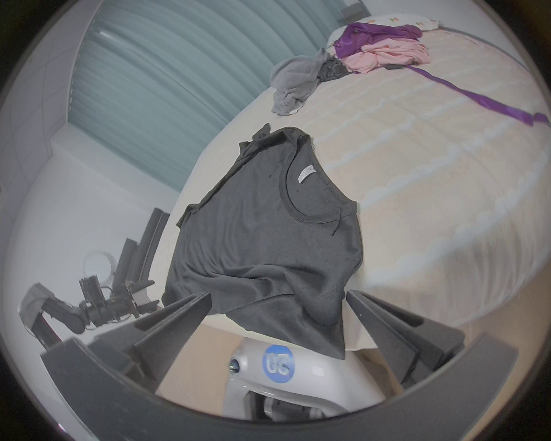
the point at (201, 91) depth (from camera) - 1.12 metres
the point at (251, 224) depth (from camera) - 0.25 metres
the point at (370, 96) depth (from camera) - 0.20 metres
the point at (167, 272) depth (from camera) - 0.49 metres
the point at (333, 284) depth (from camera) - 0.12 metres
